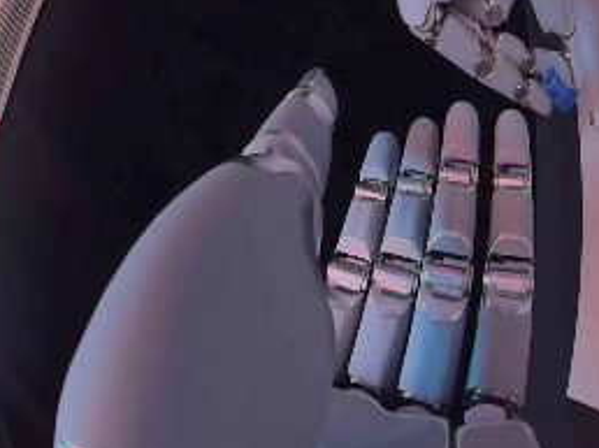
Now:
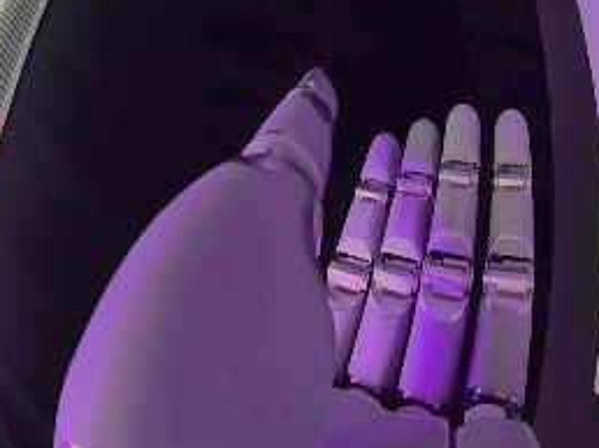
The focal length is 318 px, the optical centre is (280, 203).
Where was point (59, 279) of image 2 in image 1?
[56, 273]
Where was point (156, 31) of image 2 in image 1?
[153, 27]
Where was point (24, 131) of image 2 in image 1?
[21, 125]
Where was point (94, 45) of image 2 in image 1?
[91, 40]
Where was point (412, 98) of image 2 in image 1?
[405, 98]
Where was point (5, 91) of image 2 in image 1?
[3, 85]
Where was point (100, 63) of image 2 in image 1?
[98, 59]
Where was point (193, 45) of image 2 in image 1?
[190, 41]
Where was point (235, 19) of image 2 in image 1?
[232, 17]
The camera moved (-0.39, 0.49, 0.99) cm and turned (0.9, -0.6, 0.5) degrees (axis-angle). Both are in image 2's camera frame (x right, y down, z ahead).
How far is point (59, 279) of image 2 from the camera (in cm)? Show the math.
Match in image 1: (56, 273)
Lens distortion: too large to triangulate
Estimated depth ≈ 72.6 cm
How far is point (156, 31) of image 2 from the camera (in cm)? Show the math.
Match in image 1: (153, 27)
Lens distortion: too large to triangulate
Estimated depth ≈ 78.1 cm
